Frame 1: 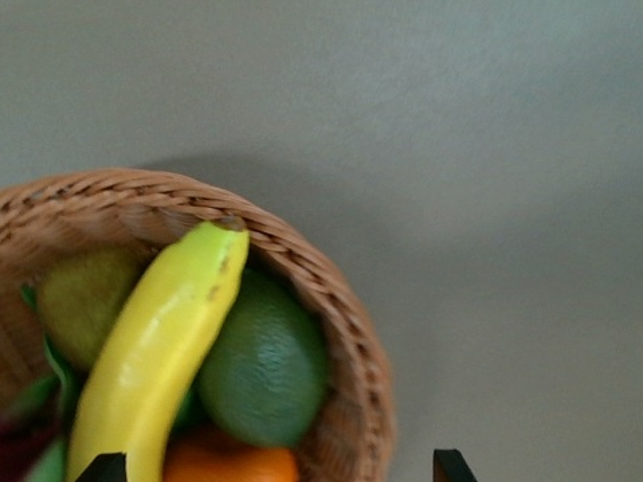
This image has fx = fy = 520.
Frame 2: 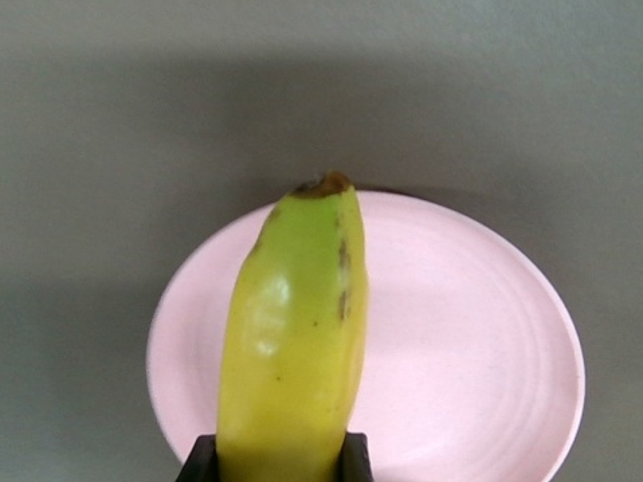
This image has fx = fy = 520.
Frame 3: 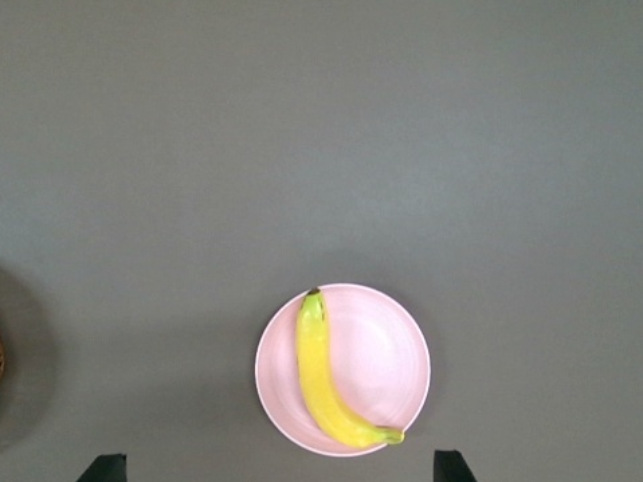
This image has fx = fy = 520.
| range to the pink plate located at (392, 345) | 59.7 cm |
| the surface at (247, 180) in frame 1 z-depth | 29.0 cm |
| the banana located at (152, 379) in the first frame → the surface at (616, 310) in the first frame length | 27.2 cm |
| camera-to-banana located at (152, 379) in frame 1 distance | 21.5 cm |
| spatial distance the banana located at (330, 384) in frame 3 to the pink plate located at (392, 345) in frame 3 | 8.6 cm |
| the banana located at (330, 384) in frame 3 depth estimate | 57.0 cm |
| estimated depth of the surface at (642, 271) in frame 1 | 31.3 cm |
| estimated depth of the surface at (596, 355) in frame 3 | 60.0 cm |
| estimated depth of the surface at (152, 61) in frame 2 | 21.8 cm |
